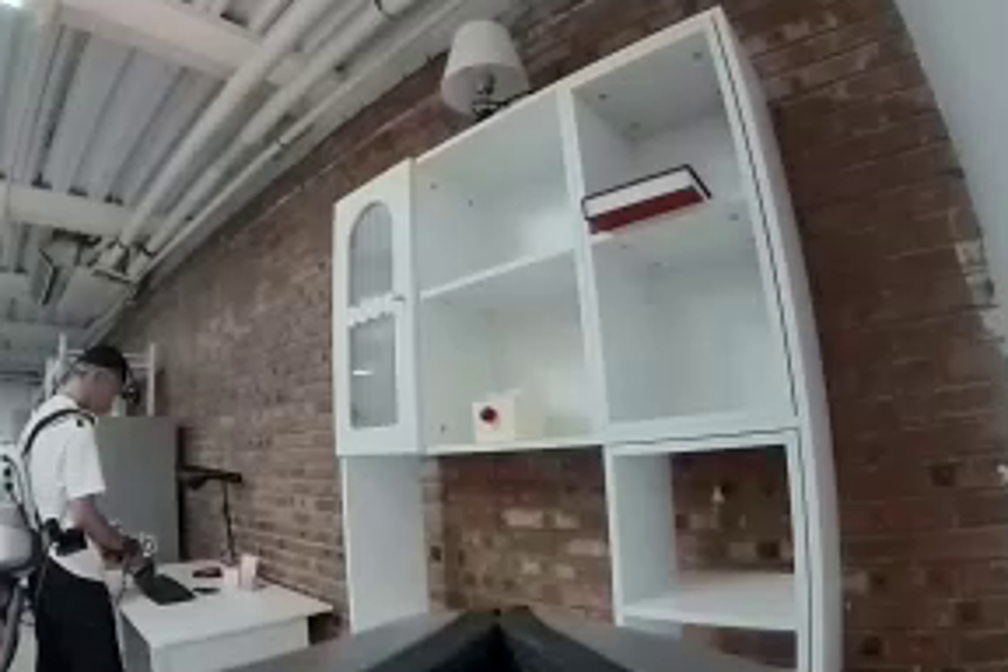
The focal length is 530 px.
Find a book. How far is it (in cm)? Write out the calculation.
Location: (645, 197)
Edge pixels: (585, 219), (701, 180)
Span in the image = √((701 − 585)² + (219 − 180)²) = 122 px
True span ≈ 17.7 cm
Depth = focal length × true span ÷ span in the image = 530 × 17.7 ÷ 122 = 76.9 cm
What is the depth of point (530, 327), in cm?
120.1
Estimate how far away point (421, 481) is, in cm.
149.7
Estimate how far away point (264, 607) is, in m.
1.71
